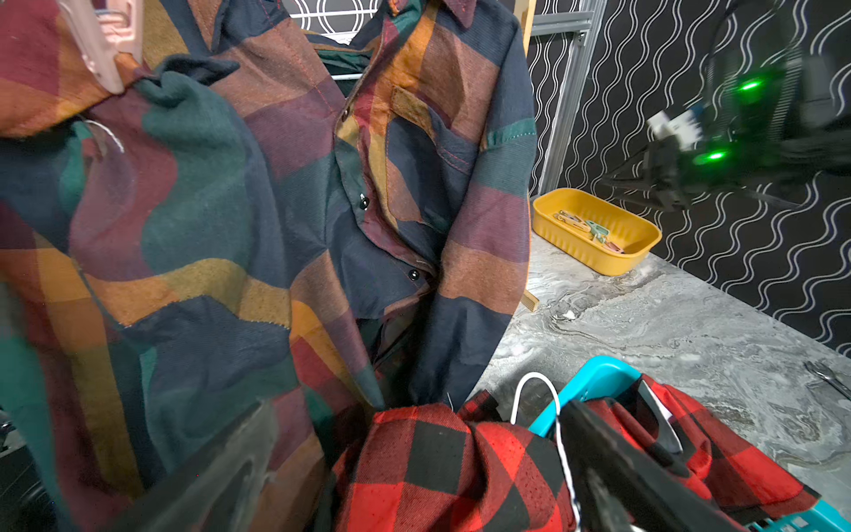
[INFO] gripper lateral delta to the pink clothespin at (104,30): 13.0 centimetres left.
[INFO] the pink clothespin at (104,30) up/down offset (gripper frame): 10.9 centimetres up.
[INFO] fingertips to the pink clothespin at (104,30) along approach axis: 8.6 centimetres.
